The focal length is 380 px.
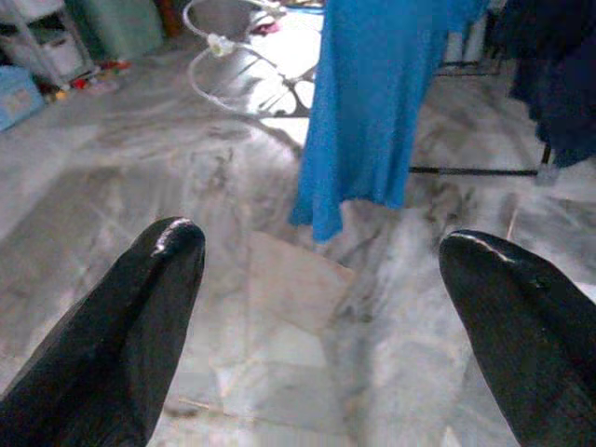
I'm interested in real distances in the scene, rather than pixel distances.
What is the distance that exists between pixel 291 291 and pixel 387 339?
24.6cm

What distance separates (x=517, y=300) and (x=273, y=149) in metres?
1.255

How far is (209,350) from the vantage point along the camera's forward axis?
82.2 centimetres

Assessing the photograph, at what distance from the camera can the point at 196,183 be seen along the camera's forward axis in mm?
1201

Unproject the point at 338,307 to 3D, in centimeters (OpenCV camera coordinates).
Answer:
(8.7, 19.1, 86.3)

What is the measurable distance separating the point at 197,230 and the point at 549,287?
0.078m

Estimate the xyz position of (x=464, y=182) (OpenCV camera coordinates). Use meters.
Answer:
(0.482, -0.123, 1.102)

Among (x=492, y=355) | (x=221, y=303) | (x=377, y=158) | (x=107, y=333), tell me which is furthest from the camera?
(x=221, y=303)

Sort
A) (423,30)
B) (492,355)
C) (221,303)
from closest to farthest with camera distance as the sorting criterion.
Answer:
(492,355)
(423,30)
(221,303)

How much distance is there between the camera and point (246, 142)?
1333 millimetres

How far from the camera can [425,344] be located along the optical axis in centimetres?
79.0

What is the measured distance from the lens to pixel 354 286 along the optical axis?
2.940 feet

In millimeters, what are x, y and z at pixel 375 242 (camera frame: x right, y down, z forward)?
(196, 47, 978)

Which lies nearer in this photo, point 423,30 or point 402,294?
point 423,30

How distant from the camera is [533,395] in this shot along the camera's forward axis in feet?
0.222

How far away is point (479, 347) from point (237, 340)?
2.626 feet

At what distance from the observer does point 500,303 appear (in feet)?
0.248

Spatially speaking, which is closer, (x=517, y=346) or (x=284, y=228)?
(x=517, y=346)

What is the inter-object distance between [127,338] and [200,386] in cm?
79.8

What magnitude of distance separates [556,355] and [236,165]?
1.233 metres

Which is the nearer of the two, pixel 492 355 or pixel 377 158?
pixel 492 355

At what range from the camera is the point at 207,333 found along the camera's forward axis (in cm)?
84.8

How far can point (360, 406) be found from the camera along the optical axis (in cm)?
72.2
